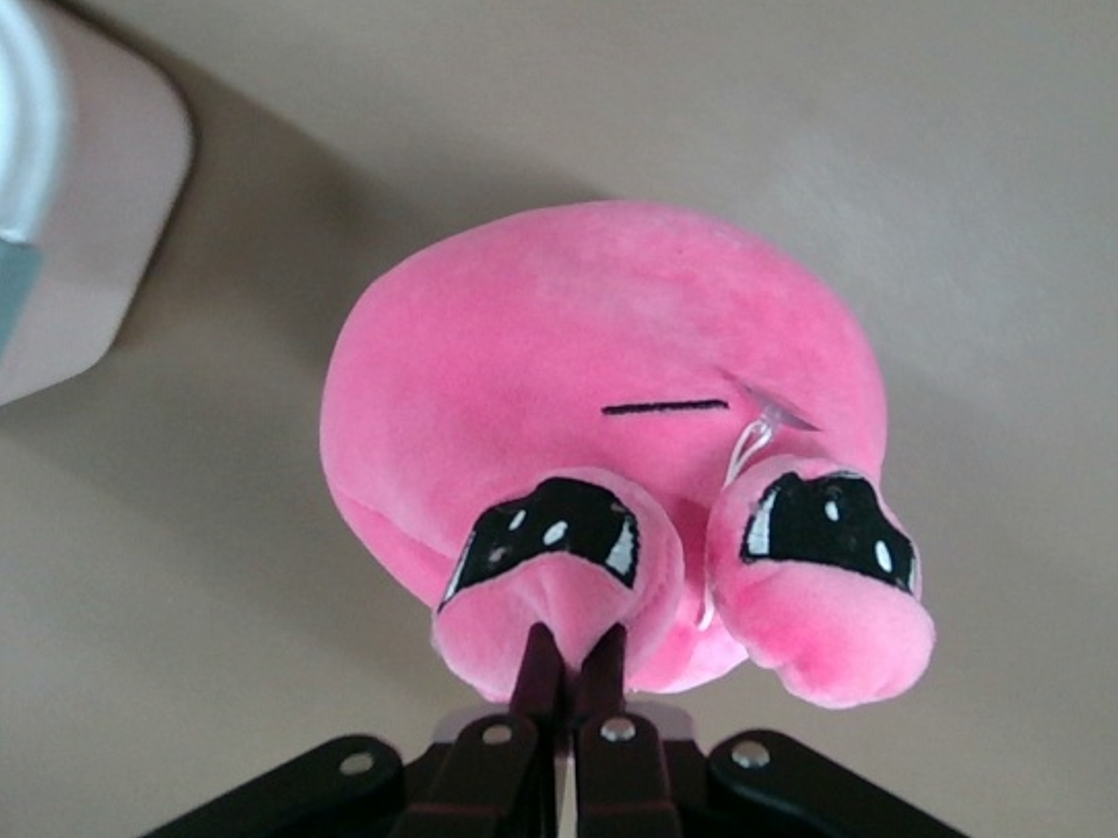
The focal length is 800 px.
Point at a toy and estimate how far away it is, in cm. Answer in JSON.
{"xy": [605, 413], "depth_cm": 22.7}
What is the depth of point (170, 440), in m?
0.477
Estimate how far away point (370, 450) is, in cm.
24.5
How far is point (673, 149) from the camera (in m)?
0.428
